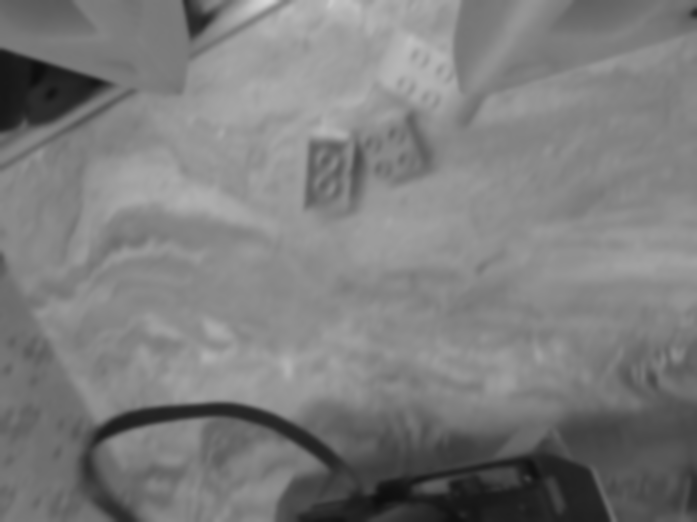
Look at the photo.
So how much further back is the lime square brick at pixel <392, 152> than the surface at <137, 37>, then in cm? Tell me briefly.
The lime square brick at pixel <392, 152> is farther by 25 cm.
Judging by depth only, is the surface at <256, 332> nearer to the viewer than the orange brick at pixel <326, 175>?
No
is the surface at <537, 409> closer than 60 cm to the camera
Yes
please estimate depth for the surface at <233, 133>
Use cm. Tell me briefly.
Its depth is about 37 cm.
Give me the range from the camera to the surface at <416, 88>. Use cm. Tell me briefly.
30 cm, roughly.
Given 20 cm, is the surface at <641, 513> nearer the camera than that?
No
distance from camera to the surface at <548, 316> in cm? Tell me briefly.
Around 34 cm.
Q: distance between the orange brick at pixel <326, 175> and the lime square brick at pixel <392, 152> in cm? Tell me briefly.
Roughly 5 cm.
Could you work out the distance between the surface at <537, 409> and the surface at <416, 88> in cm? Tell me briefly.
Around 23 cm.
